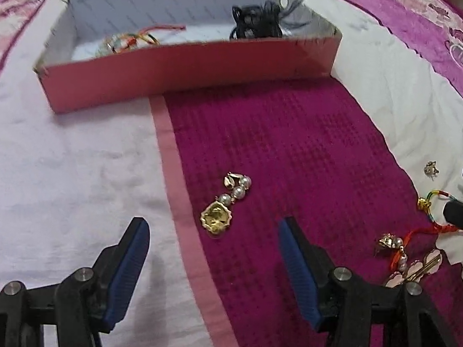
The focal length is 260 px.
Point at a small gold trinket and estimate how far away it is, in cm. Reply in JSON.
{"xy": [216, 217], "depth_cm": 14.6}
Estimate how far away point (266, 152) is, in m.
0.174
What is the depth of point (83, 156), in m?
0.163
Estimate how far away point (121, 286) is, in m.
0.077
